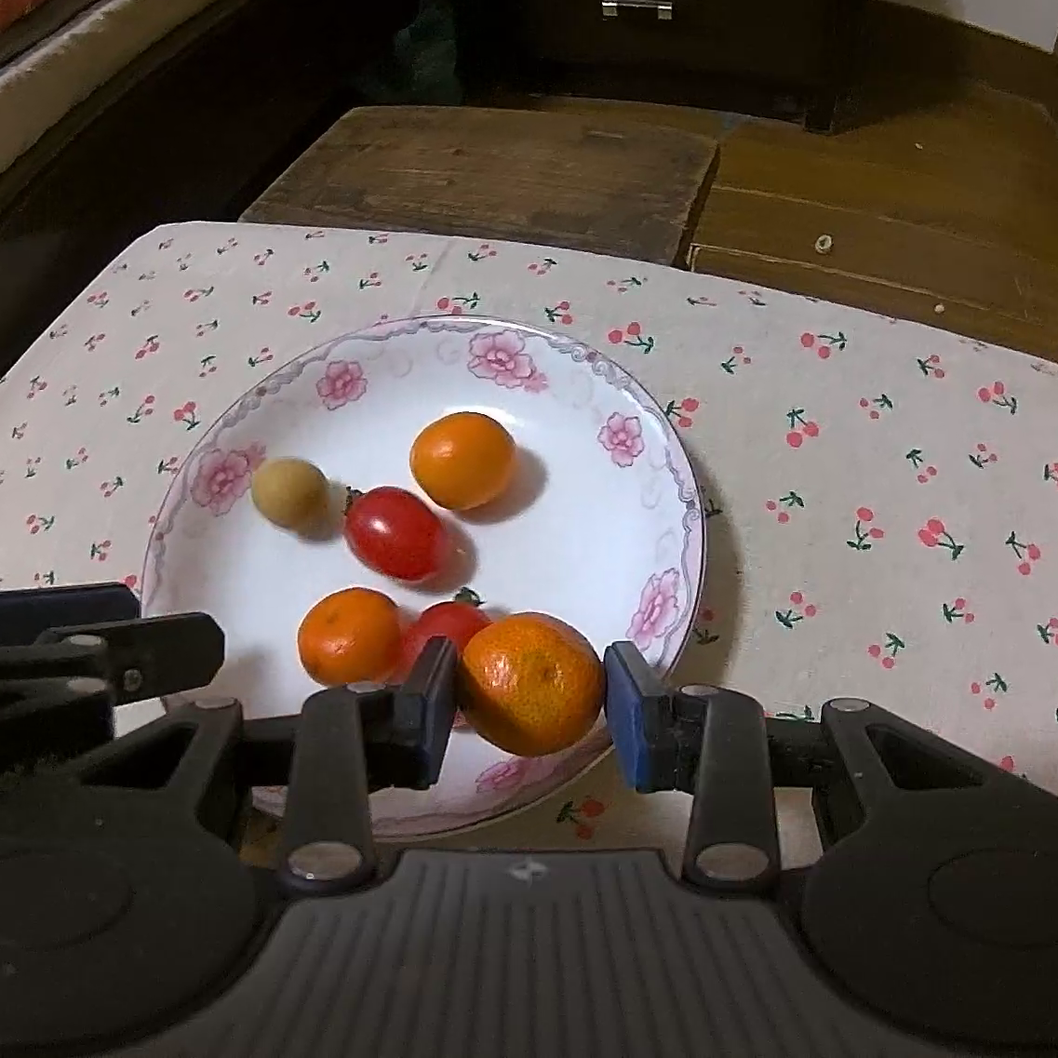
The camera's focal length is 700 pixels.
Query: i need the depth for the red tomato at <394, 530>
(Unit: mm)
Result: 217 millimeters.
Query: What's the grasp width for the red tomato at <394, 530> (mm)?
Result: 37 millimeters.
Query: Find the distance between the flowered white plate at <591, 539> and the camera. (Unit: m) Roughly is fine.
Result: 0.23 meters.
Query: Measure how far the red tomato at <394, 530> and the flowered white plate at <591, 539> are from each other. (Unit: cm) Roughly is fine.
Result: 6 centimeters.
